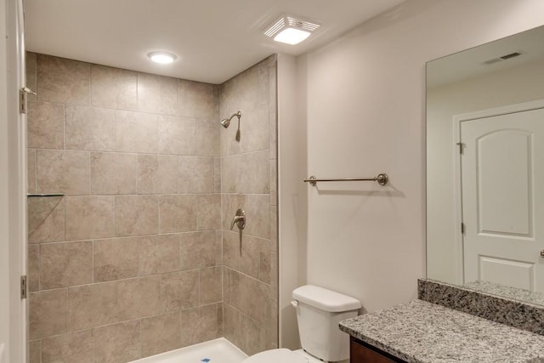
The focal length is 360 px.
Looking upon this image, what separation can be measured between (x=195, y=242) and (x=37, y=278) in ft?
3.64

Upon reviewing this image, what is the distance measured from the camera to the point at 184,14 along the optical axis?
1.90 m

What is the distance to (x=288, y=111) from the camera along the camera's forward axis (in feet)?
8.18

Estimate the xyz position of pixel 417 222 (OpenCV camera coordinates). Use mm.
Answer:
(702, 196, 1736)

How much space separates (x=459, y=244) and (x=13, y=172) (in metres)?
1.71

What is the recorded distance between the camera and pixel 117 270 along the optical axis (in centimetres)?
268

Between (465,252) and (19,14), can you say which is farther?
(465,252)

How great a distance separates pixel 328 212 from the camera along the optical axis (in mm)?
2260

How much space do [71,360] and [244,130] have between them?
205 centimetres

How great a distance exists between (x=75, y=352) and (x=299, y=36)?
260 centimetres

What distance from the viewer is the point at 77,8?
1.83m

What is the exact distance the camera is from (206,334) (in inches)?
121

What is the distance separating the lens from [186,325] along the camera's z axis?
117 inches

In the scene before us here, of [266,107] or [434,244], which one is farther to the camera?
[266,107]

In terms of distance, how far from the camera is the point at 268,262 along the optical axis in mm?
2541

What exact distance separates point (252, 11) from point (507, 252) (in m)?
1.62

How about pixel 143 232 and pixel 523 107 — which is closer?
pixel 523 107

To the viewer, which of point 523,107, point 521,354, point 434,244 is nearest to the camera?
point 521,354

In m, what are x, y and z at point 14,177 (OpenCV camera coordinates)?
(-0.80, -0.01, 1.13)

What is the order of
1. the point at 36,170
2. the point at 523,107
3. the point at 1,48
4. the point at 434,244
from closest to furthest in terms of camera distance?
the point at 1,48
the point at 523,107
the point at 434,244
the point at 36,170

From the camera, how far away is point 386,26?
190 cm

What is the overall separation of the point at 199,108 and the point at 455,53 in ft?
6.76

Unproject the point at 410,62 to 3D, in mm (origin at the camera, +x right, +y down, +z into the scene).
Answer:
(682, -588, 1782)
